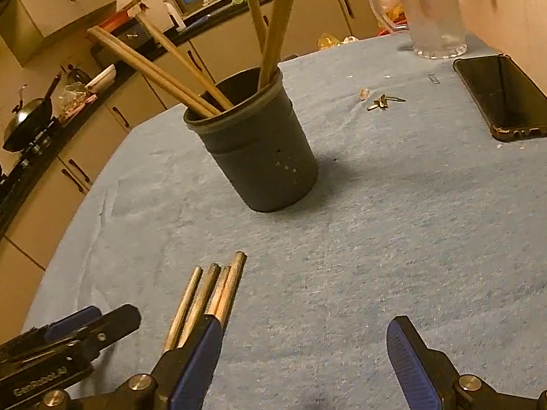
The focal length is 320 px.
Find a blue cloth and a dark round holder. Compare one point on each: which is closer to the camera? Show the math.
Blue cloth: at (515, 255), depth ≈ 16.4 cm
Dark round holder: at (258, 143), depth ≈ 21.5 cm
Compare the depths: 16.4 < 21.5
Closer: blue cloth
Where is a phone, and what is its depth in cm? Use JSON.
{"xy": [515, 109], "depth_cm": 22.6}
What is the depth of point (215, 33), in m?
1.226
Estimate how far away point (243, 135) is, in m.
0.207
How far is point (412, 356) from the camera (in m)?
0.093
